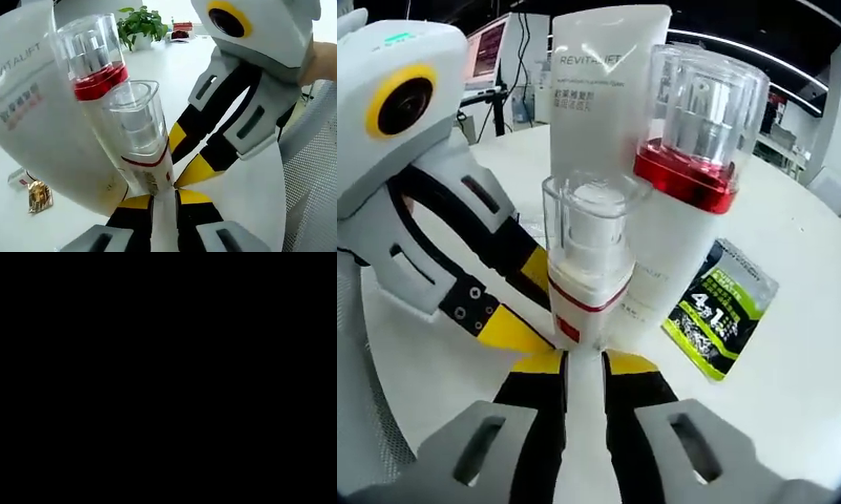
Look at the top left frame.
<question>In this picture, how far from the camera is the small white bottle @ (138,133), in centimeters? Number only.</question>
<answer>6.7</answer>
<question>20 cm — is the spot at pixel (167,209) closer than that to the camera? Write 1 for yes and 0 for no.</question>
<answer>1</answer>
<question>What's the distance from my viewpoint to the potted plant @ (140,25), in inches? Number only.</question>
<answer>26.1</answer>
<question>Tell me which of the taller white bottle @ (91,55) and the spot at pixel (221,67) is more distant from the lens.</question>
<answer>spot at pixel (221,67)</answer>
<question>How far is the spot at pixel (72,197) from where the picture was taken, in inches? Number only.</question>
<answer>2.5</answer>
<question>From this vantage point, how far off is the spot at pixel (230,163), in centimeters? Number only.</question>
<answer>8.9</answer>
